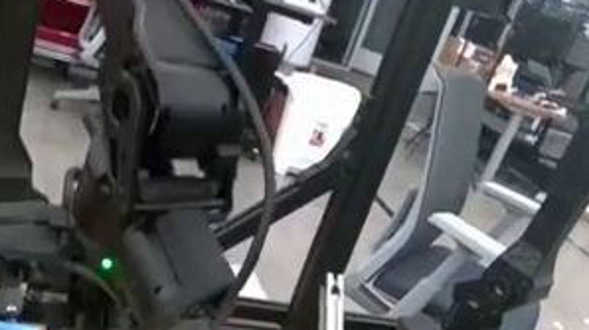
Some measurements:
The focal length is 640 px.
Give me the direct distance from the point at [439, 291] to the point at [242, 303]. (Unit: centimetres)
Approx. 108.4 cm
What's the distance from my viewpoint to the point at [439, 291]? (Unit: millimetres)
Approx. 1708 mm
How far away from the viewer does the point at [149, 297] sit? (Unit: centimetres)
Approx. 34.4 cm
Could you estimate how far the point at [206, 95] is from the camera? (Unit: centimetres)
Approx. 35.8 cm
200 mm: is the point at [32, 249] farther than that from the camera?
Yes
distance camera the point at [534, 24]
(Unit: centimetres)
Approx. 518.2 cm
